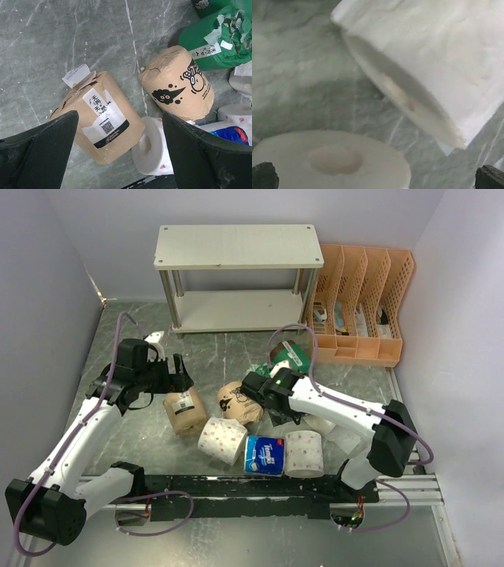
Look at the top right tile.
Estimate the real-world distance between the spot at pixel (x=267, y=54) and the plain white roll at pixel (x=459, y=39). Give it in centimetres.

Estimated: 13.2cm.

Estimate the real-world distance between the spot at pixel (x=297, y=153) and the spot at pixel (x=419, y=182). Give it in centimetres.

Estimated: 16.4cm.

Estimate the real-world distance between the spot at pixel (x=342, y=6) and the spot at pixel (x=502, y=114). Give it in centimetres.

Estimated: 24.4cm.

Estimate the real-world distance between the spot at pixel (x=410, y=60) and the spot at pixel (x=370, y=137). Give it in centimetres.

Estimated: 13.8cm.

Find the distance between the spot at pixel (x=370, y=137) and the camera. Give it in centimetres.

I'd estimate 30.0cm.

Along the optical axis, what's the offset from the spot at pixel (x=297, y=153) to the spot at pixel (x=419, y=182)? Give it in centimetres.

12.0cm farther.

